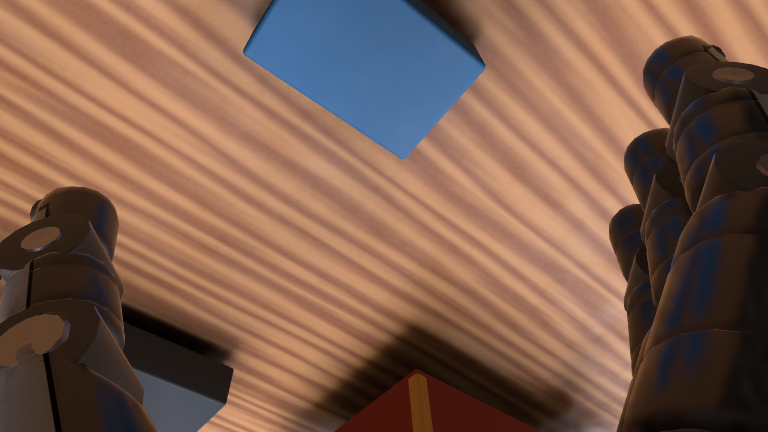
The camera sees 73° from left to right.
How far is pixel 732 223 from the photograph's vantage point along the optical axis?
2.46 inches

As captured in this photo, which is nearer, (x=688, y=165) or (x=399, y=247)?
(x=688, y=165)

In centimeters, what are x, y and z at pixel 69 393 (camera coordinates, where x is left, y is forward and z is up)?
(4.6, 7.6, -2.6)

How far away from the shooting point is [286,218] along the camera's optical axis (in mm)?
311

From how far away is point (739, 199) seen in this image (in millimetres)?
66

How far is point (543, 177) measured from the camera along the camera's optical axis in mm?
301

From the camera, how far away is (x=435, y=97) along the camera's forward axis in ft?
0.778

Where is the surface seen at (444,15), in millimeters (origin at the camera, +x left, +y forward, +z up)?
(-29, 245, 95)

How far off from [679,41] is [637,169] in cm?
2.9

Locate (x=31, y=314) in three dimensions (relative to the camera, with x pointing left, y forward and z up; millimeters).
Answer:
(62, 92, -17)

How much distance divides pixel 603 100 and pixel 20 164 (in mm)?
316

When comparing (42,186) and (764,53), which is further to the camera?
(42,186)

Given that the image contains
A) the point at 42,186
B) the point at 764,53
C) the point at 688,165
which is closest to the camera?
the point at 688,165

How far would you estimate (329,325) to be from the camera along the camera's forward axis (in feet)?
1.207

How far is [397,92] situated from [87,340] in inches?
6.96

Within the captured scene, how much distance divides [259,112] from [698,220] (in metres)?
0.234

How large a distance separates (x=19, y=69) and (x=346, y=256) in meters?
0.198

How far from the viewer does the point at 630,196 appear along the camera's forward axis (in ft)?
1.024

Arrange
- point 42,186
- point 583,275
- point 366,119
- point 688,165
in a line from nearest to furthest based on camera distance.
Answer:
point 688,165, point 366,119, point 42,186, point 583,275

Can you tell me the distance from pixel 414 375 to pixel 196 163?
182 mm

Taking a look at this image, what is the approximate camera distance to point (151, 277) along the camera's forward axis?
0.334 metres

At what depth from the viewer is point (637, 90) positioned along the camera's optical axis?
272mm

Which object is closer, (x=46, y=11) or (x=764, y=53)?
(x=46, y=11)
